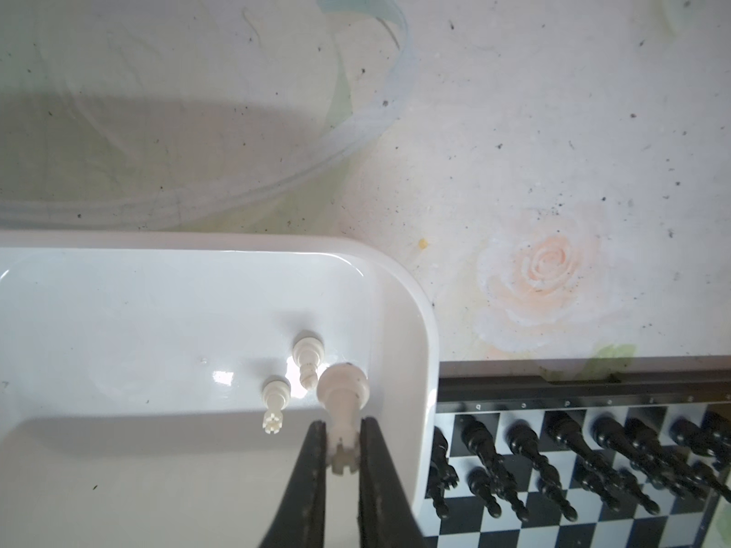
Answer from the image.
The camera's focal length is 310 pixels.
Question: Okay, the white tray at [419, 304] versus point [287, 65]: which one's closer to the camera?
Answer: The white tray at [419, 304]

